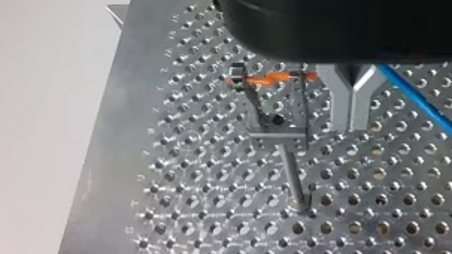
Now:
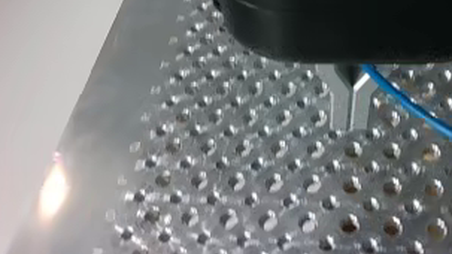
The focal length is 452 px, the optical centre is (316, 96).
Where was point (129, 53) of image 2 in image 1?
[102, 190]
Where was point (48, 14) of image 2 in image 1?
[18, 128]
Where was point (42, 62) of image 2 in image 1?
[19, 183]
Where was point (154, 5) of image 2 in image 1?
[121, 137]
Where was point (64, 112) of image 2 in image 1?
[46, 238]
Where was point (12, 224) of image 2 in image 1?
out of view
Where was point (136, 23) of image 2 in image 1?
[106, 157]
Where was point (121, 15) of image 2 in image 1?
[92, 149]
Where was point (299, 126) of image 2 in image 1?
out of view
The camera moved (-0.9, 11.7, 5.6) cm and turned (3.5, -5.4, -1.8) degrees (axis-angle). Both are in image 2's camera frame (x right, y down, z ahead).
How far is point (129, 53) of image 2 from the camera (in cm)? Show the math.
Same point in image 1: (102, 190)
Lens distortion: small
Without the rotation = (102, 190) rotated by (-3.5, 5.4, 1.8) degrees = (146, 209)
Shift in y = 209 - 53 = 156 px
Pixels from centre = 209 - 96 = 113 px
Depth = (focal length * move down - pixels from centre * move ahead) / shift = (452 * 11.7 - 113 * 5.6) / 156 = (5288.4 - 632.8) / 156 = 4655.6 / 156 = 29.8 cm
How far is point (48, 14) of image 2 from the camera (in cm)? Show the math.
Same point in image 1: (18, 128)
Lens distortion: small
Without the rotation = (18, 128) rotated by (-3.5, 5.4, 1.8) degrees = (73, 145)
Shift in y = 145 - 14 = 131 px
Pixels from centre = 145 - 96 = 49 px
Depth = (focal length * move down - pixels from centre * move ahead) / shift = (452 * 11.7 - 49 * 5.6) / 131 = (5288.4 - 274.4) / 131 = 5014 / 131 = 38.3 cm
